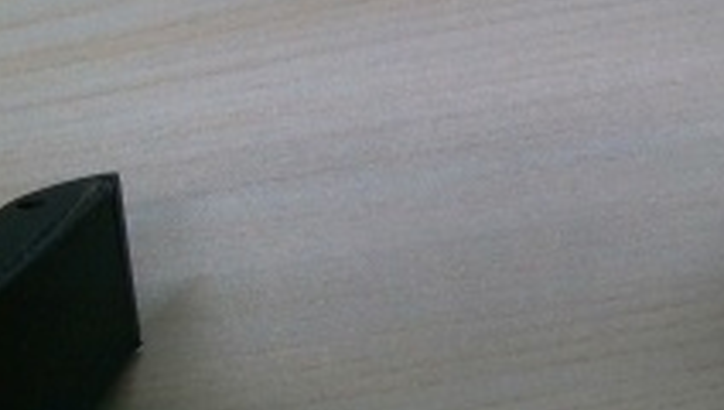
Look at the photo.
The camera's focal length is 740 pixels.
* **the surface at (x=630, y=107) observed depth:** 11.2 centimeters
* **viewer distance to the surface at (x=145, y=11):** 12.6 centimeters
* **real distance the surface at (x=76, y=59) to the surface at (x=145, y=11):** 1.3 centimeters
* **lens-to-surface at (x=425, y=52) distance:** 11.9 centimeters
